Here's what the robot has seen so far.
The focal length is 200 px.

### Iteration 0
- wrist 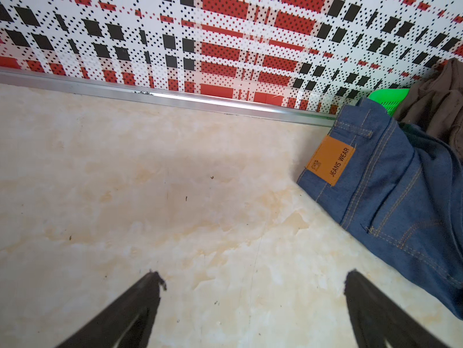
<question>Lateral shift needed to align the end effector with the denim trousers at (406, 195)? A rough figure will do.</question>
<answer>Estimate: 20 centimetres to the right.</answer>

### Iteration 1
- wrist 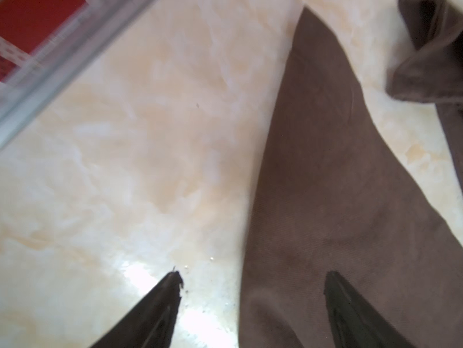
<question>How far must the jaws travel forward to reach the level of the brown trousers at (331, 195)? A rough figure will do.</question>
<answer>Estimated 8 centimetres.</answer>

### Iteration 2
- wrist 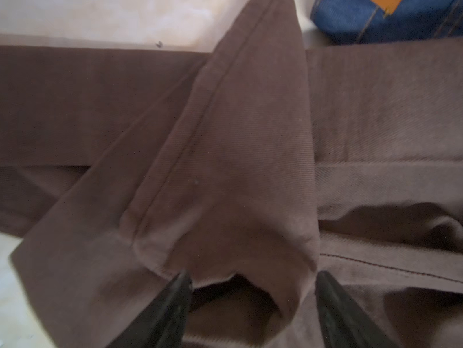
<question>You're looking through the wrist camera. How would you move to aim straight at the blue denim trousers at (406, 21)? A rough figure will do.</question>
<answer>Slide 11 centimetres to the right and 11 centimetres up.</answer>

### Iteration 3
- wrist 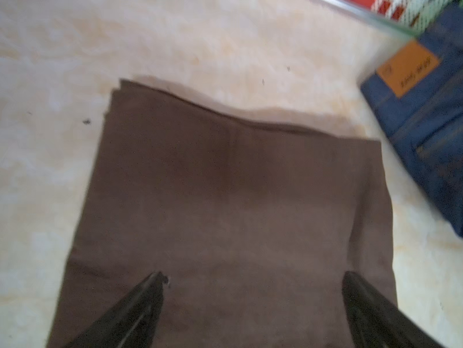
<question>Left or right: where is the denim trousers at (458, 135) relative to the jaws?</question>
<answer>Right, no doubt.</answer>
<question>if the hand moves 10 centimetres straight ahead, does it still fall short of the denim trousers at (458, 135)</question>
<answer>Yes</answer>
